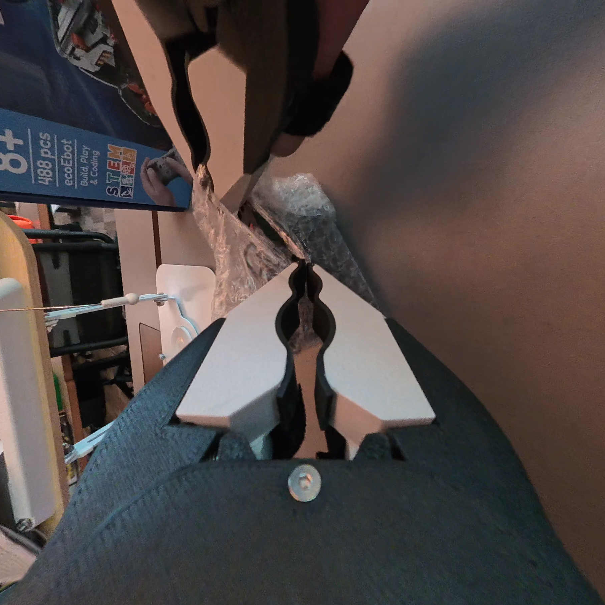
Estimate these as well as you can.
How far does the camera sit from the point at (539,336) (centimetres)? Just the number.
13.8
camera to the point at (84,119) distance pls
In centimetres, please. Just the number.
22.1
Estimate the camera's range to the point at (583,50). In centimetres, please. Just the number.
11.2
